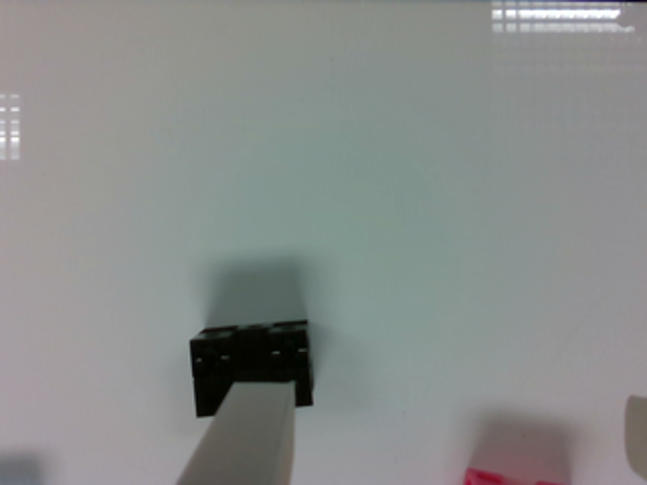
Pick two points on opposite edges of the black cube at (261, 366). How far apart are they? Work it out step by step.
Physical size ≈ 5.8 cm
Edges: (192, 374), (310, 361)
Size in pixels = √((310 - 192)² + (374 - 361)²) = 119 px
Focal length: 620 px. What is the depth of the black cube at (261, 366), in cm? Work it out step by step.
Depth = focal length · physical size / size in pixels = 620 · 5.8 / 119 = 30.2 cm
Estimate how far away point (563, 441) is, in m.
0.344
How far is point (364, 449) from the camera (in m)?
0.343
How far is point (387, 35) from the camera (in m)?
0.339
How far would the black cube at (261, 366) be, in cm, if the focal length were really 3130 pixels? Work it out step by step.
Depth = focal length · physical size / size in pixels = 3130 · 5.8 / 119 = 152.6 cm
